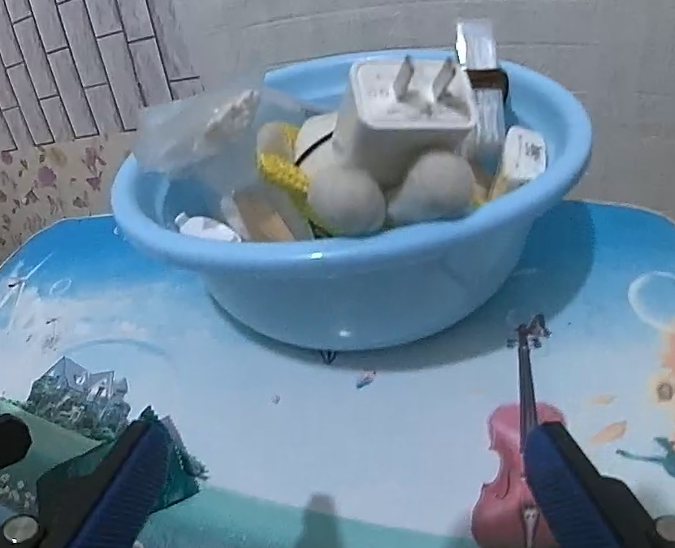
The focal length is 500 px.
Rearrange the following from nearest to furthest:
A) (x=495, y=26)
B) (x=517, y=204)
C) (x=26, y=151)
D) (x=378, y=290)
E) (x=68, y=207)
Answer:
(x=517, y=204) → (x=378, y=290) → (x=495, y=26) → (x=26, y=151) → (x=68, y=207)

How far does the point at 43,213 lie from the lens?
45.80 inches

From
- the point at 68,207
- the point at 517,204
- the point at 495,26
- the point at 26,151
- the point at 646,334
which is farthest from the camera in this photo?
the point at 68,207

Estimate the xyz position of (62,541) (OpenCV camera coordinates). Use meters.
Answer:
(-0.046, 0.043, 0.064)

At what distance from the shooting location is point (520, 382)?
0.717ft

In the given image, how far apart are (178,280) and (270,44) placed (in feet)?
1.891

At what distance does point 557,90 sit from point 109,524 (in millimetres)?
278

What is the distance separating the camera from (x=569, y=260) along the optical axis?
0.907ft

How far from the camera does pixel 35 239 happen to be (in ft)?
1.439

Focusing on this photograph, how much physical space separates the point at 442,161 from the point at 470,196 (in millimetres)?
17

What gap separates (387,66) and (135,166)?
0.567 ft

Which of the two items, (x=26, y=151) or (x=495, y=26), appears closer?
(x=495, y=26)

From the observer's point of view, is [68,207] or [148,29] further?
[68,207]

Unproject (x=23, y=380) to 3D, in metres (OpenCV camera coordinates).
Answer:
(-0.208, 0.069, 0.278)

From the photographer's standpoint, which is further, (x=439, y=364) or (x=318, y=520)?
(x=439, y=364)

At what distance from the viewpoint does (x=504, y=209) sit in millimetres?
163

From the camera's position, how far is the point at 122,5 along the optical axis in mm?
747

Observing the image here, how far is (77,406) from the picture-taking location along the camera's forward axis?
253 mm

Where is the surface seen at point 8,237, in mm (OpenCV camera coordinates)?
(-996, -117, 1273)

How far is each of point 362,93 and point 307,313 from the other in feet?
0.337

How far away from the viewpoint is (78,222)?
442 mm

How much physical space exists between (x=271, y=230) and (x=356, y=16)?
616mm

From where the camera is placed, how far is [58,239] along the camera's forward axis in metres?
0.424
